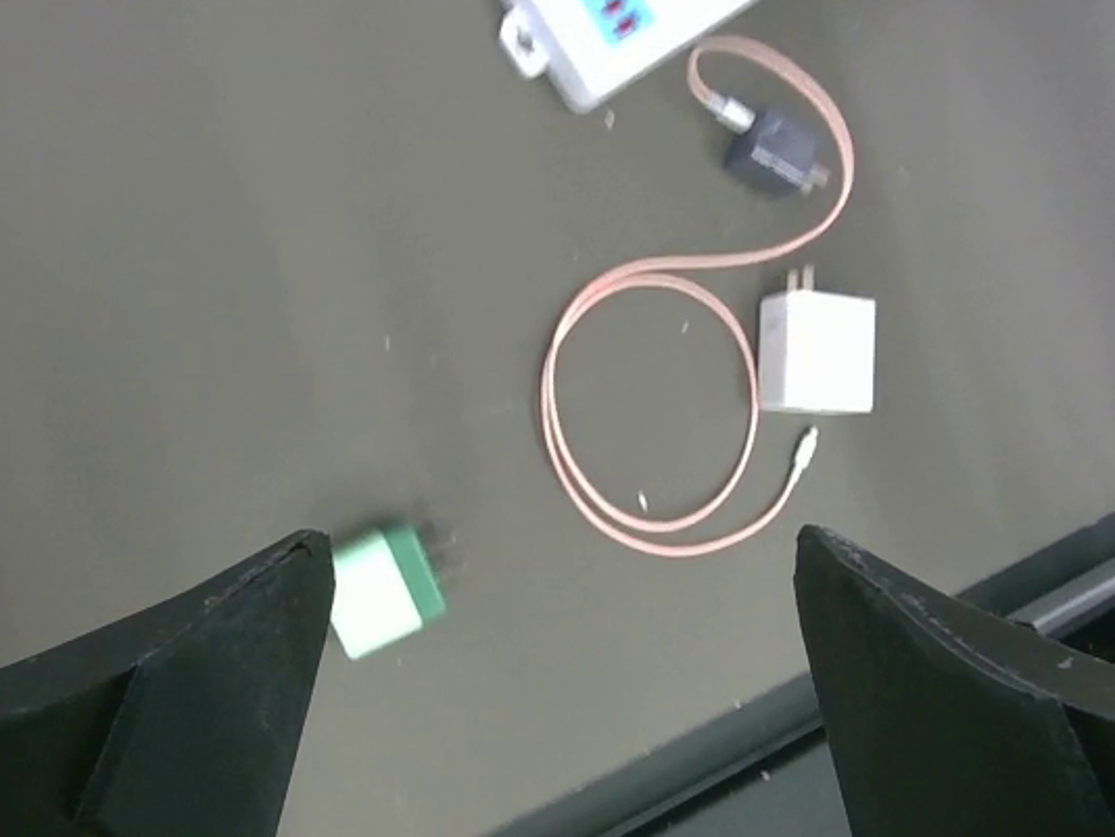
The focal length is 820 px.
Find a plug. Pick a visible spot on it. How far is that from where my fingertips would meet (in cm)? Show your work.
Where the fingertips would meet: at (560, 546), depth ≈ 14.9 cm
Plug: at (775, 157), depth ≈ 39.8 cm
Ahead = object depth - fingertip depth = 39.8 - 14.9 = 24.9 cm
Right of the fingertips ≈ 10.7 cm
Down from the fingertips ≈ -15.8 cm
Total distance = sqrt(ahead^2 + right^2 + down^2) = sqrt(24.9^2 + 10.7^2 + (-15.8)^2) = 31.4 cm
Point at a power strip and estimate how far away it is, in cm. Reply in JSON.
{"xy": [602, 11], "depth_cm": 36.2}
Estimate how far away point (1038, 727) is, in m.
0.07
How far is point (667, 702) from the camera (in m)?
0.40
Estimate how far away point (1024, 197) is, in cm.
49.5
